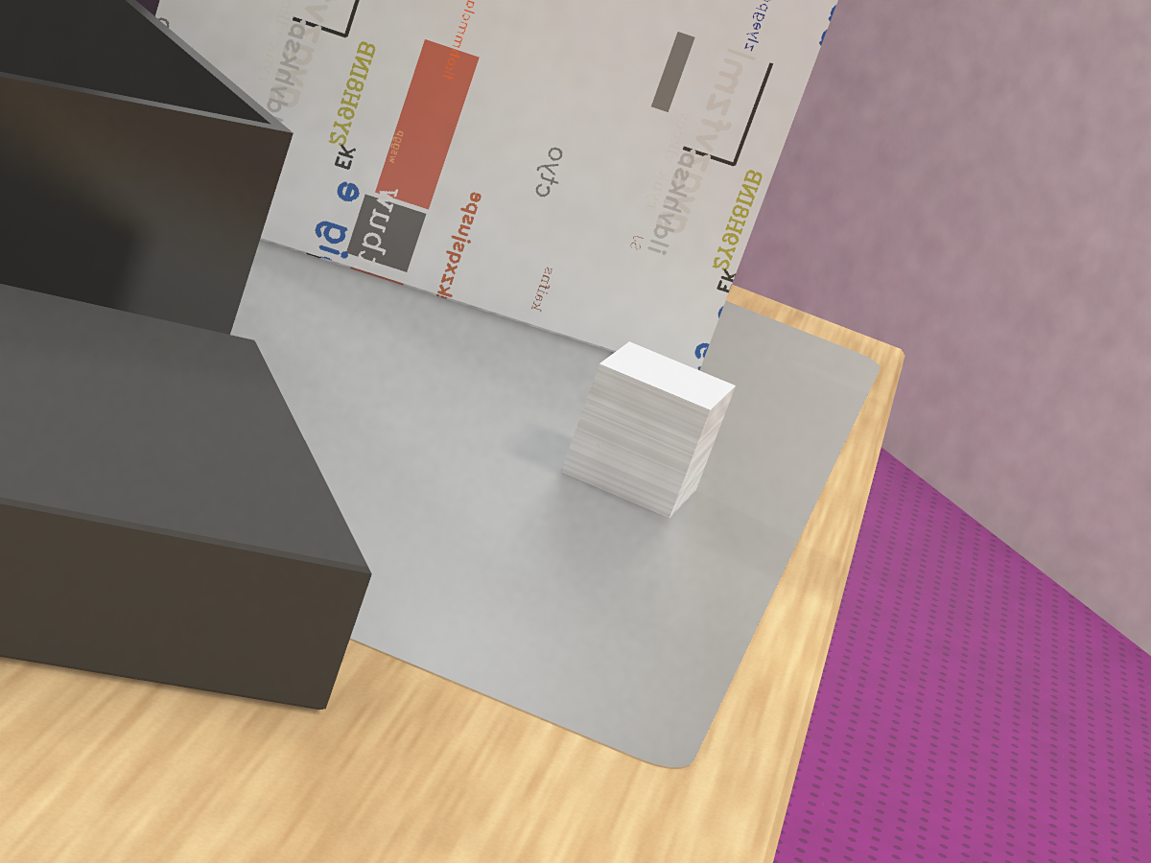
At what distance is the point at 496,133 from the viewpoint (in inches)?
28.38

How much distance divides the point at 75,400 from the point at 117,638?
0.057 meters

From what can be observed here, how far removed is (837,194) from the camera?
4.329 meters

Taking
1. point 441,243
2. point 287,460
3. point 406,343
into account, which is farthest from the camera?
point 441,243

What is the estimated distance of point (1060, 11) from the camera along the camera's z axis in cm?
393.6

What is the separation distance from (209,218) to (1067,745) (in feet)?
9.020

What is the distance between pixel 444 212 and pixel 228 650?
293 mm

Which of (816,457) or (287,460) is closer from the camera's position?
(287,460)

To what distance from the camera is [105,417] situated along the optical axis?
480mm

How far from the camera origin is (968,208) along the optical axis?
159.72 inches

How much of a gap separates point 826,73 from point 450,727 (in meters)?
3.996

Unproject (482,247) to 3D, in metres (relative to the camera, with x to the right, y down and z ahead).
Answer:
(-0.026, -0.052, 0.731)

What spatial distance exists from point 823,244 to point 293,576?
3936 millimetres

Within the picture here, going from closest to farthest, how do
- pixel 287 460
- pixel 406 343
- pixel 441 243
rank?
pixel 287 460 < pixel 406 343 < pixel 441 243

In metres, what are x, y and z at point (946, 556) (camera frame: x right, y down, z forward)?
(0.532, 0.180, 3.742)

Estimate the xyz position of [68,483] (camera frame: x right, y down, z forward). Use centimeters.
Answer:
(-8.7, 0.9, 44.5)

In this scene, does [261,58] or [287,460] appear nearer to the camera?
[287,460]

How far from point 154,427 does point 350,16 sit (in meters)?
0.252

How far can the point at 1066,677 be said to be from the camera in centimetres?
343.0

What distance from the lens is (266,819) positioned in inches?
16.57

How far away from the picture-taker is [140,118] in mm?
551

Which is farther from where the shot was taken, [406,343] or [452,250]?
[452,250]

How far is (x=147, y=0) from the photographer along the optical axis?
447.9 centimetres
